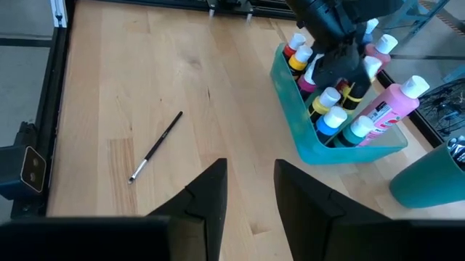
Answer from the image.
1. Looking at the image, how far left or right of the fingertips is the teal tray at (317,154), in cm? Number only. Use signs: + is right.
12.7
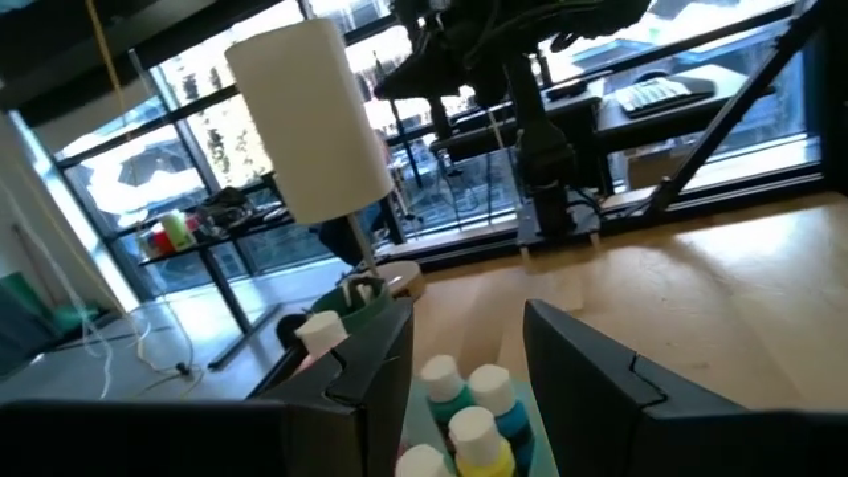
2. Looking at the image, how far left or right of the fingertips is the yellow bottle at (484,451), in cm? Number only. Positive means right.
2.1
